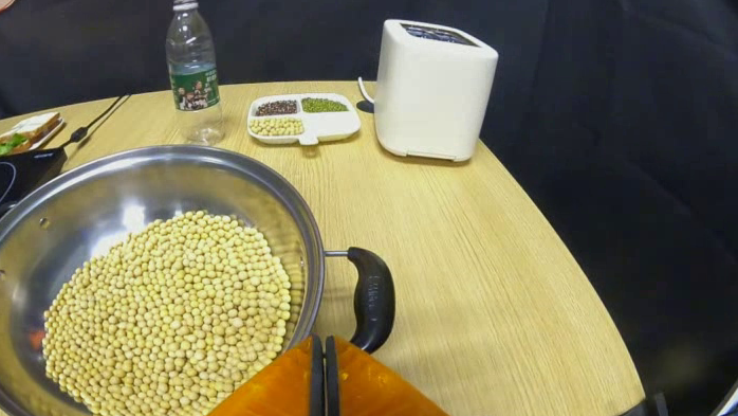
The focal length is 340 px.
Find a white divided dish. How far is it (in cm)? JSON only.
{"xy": [330, 126], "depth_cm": 45.0}
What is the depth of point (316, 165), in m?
0.398
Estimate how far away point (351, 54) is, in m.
0.691
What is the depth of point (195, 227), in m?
0.282
